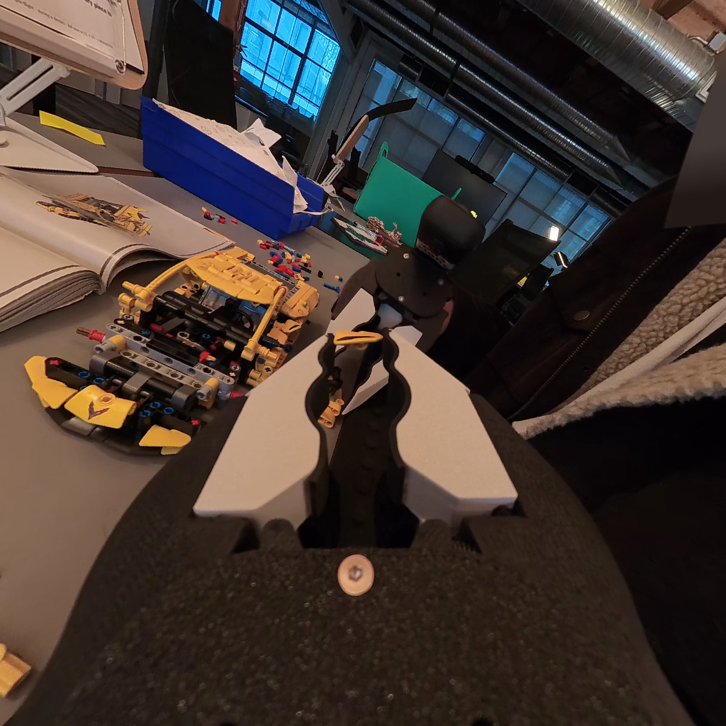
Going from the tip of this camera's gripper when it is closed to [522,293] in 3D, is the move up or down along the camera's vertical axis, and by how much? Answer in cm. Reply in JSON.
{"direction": "up", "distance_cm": 79.0}

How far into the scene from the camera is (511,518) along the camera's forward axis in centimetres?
6.2

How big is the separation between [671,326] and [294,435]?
1.111 ft

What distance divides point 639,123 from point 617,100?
0.51 metres

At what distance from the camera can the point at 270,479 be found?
0.07m

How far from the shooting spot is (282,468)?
0.234 feet

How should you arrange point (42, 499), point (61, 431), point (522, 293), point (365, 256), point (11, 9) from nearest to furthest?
1. point (42, 499)
2. point (61, 431)
3. point (11, 9)
4. point (365, 256)
5. point (522, 293)

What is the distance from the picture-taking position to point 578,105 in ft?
14.14

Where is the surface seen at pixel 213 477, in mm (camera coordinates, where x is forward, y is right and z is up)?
(69, -34, -26)

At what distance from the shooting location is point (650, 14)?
2.39 metres

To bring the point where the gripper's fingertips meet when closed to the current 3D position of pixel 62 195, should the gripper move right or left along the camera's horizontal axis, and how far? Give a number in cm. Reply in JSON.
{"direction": "left", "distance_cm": 33.4}

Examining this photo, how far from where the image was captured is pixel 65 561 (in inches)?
5.04

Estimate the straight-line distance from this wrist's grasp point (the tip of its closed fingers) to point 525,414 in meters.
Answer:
0.29

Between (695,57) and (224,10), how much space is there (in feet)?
14.26

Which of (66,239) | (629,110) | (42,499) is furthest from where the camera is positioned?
(629,110)

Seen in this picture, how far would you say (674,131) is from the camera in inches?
157.92

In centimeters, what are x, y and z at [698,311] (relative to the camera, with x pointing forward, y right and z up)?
(24.3, 26.7, 4.1)

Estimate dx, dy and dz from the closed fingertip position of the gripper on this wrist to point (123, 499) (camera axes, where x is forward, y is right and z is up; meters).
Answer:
(0.002, -0.121, -0.084)

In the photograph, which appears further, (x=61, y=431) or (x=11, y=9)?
(x=11, y=9)

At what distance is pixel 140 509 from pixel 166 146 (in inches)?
26.69

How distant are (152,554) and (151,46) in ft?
3.08

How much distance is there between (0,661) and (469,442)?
165 millimetres

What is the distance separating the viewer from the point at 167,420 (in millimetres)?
175

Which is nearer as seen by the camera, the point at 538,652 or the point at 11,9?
the point at 538,652

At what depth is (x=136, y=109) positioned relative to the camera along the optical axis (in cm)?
406.1

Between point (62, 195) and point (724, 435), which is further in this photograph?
point (62, 195)

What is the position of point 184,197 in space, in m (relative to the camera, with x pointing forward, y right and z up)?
(0.527, -0.309, 0.286)
